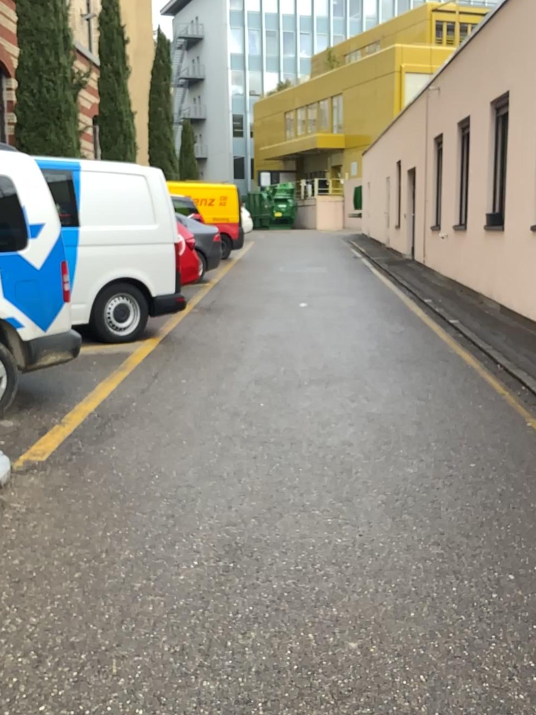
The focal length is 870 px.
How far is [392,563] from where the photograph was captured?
368 cm

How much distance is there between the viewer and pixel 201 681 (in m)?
2.80

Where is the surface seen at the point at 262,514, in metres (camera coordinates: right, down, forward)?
(-0.03, 0.77, 4.23)

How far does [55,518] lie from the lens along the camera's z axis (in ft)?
13.7

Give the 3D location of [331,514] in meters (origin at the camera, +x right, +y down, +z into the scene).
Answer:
(0.31, 0.76, 4.21)

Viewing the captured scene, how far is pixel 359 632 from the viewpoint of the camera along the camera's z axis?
3110 millimetres

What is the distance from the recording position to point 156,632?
310 centimetres

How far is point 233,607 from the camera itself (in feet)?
10.8

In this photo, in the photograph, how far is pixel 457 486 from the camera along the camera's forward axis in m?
4.56

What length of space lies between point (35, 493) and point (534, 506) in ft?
8.35

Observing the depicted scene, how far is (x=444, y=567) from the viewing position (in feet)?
12.0

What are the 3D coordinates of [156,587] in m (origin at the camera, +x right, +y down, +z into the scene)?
(-0.44, 0.91, 3.46)

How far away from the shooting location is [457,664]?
9.53ft
